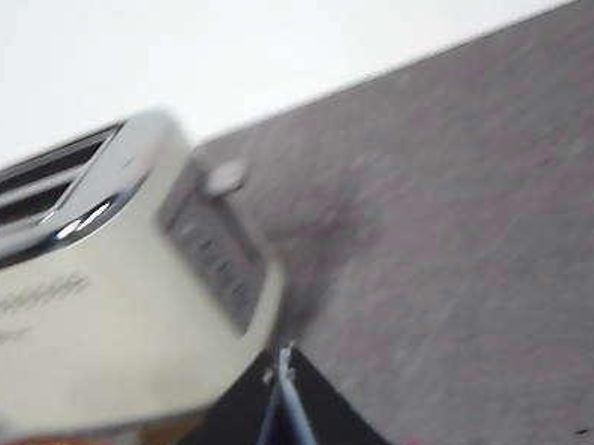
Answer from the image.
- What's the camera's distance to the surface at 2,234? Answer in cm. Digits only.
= 41
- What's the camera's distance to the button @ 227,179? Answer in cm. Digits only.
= 44
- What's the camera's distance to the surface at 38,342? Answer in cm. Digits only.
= 43
